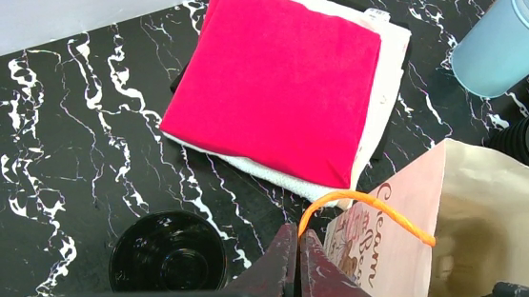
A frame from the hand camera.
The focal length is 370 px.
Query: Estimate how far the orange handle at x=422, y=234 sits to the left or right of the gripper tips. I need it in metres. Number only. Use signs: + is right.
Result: 0.067
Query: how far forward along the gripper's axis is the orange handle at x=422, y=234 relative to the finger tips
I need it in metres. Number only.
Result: 0.034
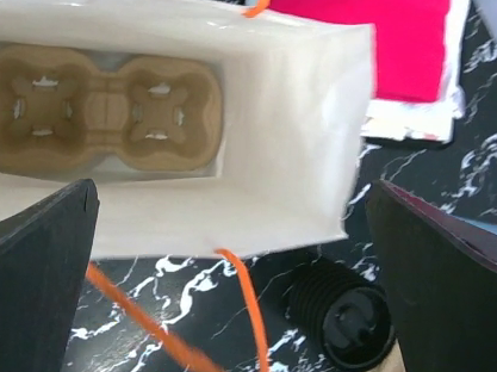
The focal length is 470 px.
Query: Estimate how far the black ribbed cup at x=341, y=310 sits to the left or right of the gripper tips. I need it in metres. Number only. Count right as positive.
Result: 0.109
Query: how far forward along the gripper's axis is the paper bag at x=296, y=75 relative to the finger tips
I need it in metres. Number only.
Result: 0.140
